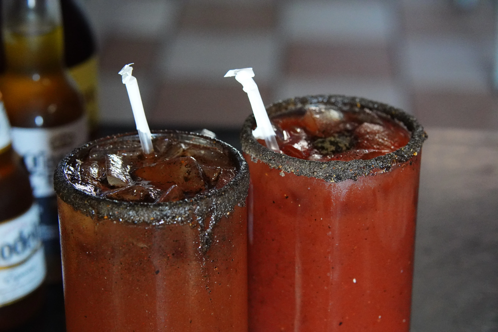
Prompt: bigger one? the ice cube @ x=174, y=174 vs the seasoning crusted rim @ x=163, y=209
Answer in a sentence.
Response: Of the two objects, the ice cube @ x=174, y=174 and the seasoning crusted rim @ x=163, y=209, the larger is the seasoning crusted rim.

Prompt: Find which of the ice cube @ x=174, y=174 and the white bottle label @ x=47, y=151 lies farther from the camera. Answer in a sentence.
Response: As for the ice cube @ x=174, y=174 and the white bottle label @ x=47, y=151, the farther away is the white bottle label.

